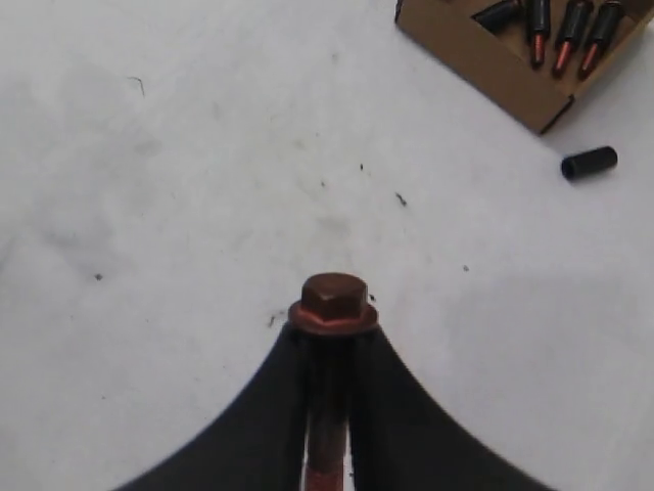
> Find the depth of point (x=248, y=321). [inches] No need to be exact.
about 12 in
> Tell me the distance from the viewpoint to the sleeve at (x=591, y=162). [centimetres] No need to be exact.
about 35 cm
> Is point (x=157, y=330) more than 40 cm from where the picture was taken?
no
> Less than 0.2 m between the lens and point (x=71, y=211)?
no
